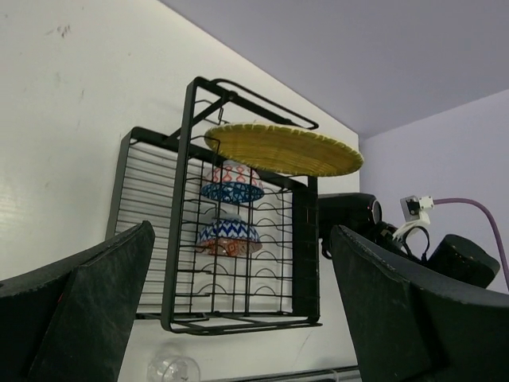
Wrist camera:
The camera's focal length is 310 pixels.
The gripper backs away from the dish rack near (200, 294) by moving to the right.
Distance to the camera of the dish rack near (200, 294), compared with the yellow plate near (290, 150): farther.
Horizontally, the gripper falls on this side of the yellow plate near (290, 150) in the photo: left
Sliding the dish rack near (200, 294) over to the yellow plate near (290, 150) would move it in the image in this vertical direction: up.
